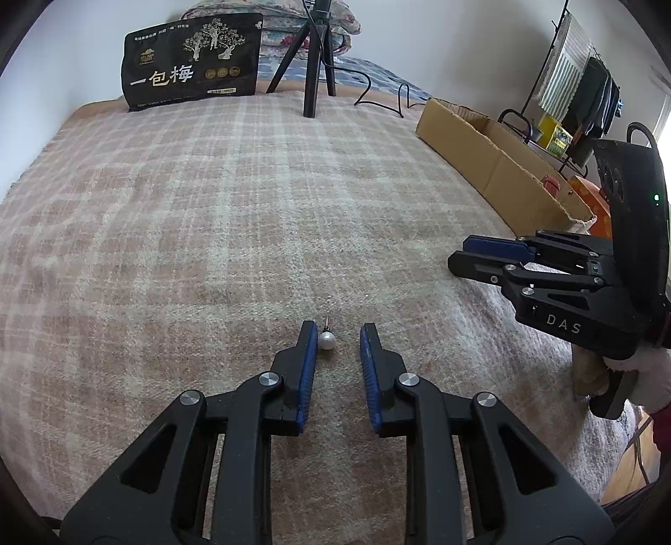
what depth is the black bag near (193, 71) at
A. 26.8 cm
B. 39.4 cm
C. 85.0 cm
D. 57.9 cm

A

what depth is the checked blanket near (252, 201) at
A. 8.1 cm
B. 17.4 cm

B

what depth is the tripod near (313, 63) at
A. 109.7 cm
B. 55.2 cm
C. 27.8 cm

C

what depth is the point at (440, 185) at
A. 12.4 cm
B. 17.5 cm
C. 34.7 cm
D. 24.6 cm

D

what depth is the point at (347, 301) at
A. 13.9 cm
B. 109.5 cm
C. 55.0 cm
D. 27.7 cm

A

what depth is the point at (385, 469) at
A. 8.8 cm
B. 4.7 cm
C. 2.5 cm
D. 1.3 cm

A

